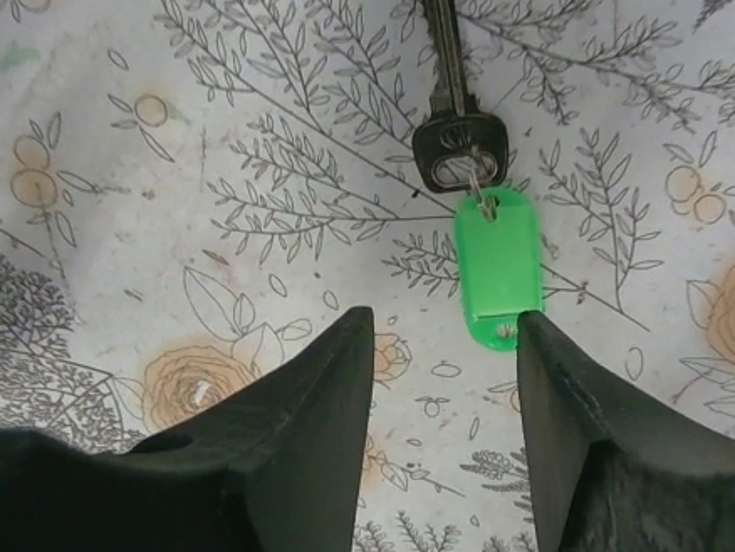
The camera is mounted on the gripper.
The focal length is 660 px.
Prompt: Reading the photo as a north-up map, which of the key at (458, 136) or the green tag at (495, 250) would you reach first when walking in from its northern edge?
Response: the key

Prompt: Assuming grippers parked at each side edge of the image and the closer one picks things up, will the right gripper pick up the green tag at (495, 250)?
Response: yes

